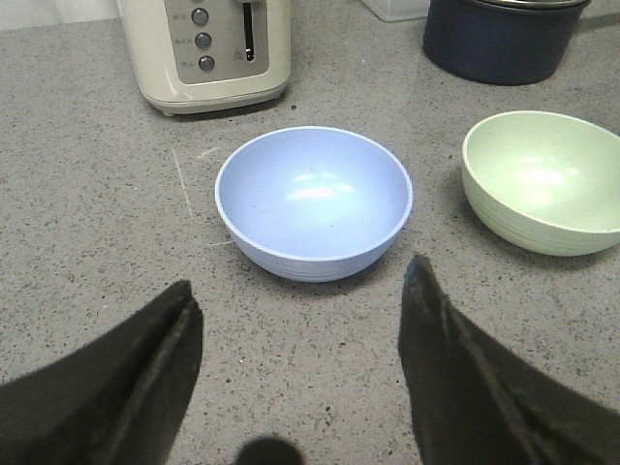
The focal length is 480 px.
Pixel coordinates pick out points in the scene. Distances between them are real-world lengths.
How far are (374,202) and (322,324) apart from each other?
0.101 meters

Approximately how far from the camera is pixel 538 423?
0.062 meters

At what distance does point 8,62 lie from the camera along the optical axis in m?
0.535

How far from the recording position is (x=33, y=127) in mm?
453

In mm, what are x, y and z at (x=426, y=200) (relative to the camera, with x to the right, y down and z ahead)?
(96, -11, 394)

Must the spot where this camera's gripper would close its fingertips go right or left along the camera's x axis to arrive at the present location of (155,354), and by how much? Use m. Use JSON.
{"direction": "left", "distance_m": 0.026}

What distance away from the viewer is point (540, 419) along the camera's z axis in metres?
0.064

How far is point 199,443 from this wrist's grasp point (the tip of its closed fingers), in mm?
178

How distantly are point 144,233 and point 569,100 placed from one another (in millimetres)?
441

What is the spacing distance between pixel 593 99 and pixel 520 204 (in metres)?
0.214

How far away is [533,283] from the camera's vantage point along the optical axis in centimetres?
33.5

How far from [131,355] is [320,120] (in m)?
0.413

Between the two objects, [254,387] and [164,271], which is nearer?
[254,387]

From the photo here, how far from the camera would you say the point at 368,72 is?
0.538m

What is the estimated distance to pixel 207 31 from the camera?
40.0 centimetres

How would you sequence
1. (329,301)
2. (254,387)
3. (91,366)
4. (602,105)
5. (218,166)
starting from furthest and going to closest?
(602,105) → (218,166) → (329,301) → (254,387) → (91,366)

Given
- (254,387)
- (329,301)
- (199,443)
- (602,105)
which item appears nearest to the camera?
(199,443)

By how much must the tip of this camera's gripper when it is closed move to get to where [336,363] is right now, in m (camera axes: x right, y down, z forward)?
(0.016, 0.059, 0.175)

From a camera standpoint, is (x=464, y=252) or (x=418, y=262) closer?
(x=418, y=262)

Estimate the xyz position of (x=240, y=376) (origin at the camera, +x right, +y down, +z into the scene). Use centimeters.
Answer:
(-4.1, 9.7, 28.5)

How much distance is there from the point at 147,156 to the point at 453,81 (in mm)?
331

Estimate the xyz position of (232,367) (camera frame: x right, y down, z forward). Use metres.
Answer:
(-0.047, 0.093, 0.288)

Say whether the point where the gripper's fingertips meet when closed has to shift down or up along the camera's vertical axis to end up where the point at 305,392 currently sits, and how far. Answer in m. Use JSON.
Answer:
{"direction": "down", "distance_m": 0.071}

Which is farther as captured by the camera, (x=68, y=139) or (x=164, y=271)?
(x=68, y=139)

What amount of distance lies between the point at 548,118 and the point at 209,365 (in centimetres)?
30.9

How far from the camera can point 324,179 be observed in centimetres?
37.9

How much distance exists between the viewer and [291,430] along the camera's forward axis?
0.264 m
